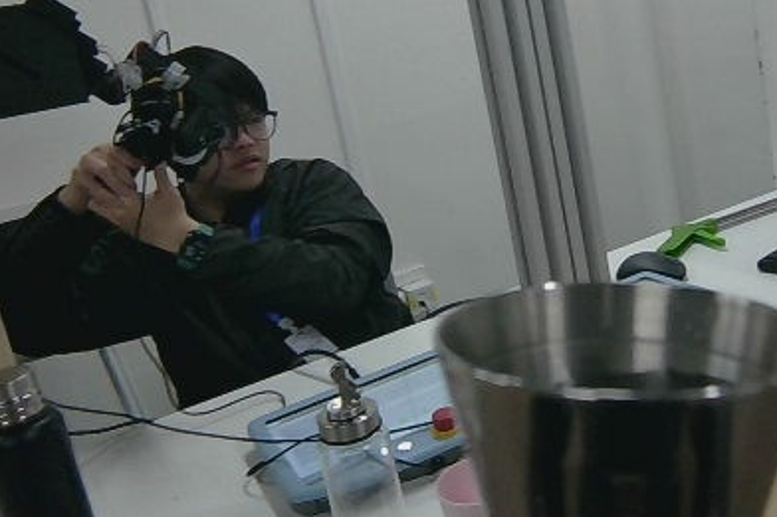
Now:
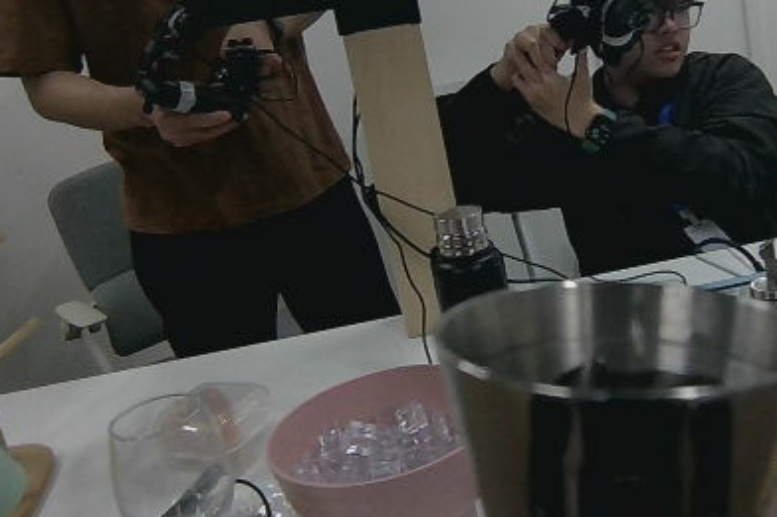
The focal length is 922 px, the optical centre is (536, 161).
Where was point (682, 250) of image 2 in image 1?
[284, 364]
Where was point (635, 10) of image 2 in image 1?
[205, 128]
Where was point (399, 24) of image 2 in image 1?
out of view
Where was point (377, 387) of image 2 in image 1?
out of view
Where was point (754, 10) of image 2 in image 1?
[345, 110]
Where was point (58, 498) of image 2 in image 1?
out of view
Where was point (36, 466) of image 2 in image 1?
out of view
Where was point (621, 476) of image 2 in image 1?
on the gripper
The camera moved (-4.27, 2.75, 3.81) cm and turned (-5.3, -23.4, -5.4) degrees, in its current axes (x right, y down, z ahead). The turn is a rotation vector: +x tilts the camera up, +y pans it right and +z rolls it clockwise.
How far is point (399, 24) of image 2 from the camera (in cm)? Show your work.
Same point in image 1: out of view, so can't triangulate
Depth by eye ≈ 110.8 cm
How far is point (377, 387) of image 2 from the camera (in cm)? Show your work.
Same point in image 1: out of view, so can't triangulate
Depth by eye ≈ 85.7 cm
